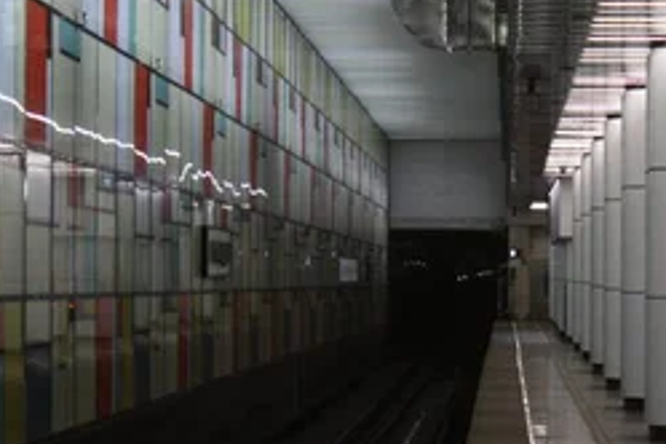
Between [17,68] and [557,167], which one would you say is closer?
[17,68]

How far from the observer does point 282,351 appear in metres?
40.0

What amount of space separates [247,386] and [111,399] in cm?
1108

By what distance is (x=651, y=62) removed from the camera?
24332mm

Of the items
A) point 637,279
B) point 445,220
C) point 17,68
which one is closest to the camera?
point 17,68

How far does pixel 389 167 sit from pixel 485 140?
3.65m

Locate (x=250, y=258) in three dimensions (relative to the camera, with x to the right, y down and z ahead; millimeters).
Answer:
(-1426, 623, 35191)

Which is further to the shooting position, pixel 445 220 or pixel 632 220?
pixel 445 220

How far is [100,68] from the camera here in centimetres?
2298

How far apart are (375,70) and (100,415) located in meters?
28.6

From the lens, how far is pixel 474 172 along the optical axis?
70.4 meters

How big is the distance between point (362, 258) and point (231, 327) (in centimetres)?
2681

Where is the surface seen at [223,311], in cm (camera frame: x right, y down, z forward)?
(-172, 141, 3208)

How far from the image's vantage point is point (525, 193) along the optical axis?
68.4 metres

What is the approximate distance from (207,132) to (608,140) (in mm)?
9678

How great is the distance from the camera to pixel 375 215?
6465 cm

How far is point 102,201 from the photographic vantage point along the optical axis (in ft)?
75.5

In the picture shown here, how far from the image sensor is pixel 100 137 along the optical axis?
900 inches

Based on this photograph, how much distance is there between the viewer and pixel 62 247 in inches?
828

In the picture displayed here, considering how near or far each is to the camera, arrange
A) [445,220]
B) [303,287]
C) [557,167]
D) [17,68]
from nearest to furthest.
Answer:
[17,68], [303,287], [557,167], [445,220]

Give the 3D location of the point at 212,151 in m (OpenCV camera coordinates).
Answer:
(-1.83, -1.08, 31.10)

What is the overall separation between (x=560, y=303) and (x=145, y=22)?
5142 centimetres

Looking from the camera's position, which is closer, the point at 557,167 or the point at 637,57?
the point at 637,57
